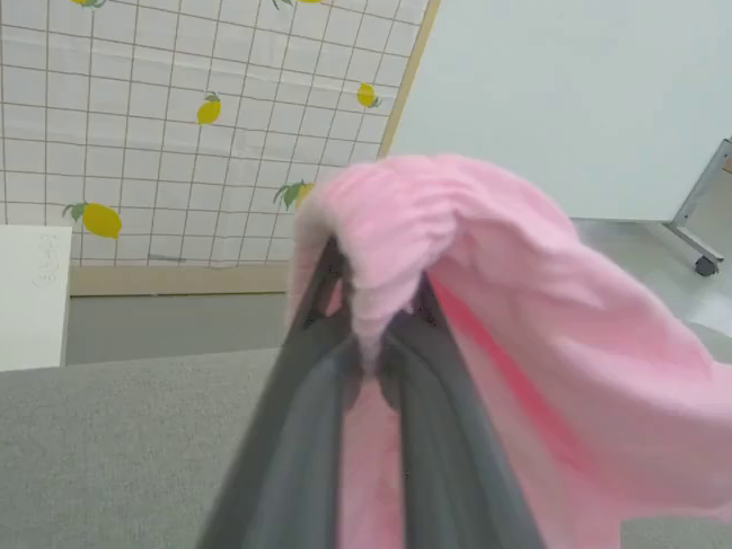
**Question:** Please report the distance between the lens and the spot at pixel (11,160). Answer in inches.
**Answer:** 27.7 in

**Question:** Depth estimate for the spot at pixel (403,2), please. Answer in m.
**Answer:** 0.753 m

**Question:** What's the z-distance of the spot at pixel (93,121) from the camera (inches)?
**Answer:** 27.8 in

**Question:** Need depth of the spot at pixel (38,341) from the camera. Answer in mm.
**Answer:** 643 mm

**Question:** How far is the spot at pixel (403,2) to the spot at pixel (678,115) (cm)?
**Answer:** 93.9 cm

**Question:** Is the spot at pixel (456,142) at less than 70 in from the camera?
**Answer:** Yep

